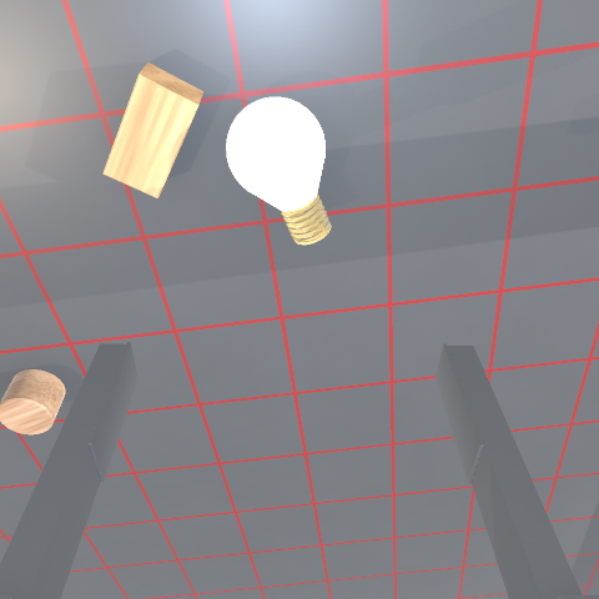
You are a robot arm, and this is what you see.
Quick one: lateral offset from the jaws to the spot at (34, 292), in millimeters?
=> Left 122 millimetres.
In the left-right direction, how far is the bulb from the fingers, in millimeters?
=> Left 2 millimetres.
After a 60 millimetres push forward along its pointing axis, is the end effector still shy of the block?
=> Yep.
is the cylinder on the gripper's right side
=> Nope.
Please say if the block is on the left or right of the tool.
=> Left.
By how much, and which way, is the spot at (345, 434) off to the side of the gripper, in millimeters?
=> Right 34 millimetres.
How far is the spot at (297, 432) from my fingertips, in millimeters?
=> 197 millimetres.
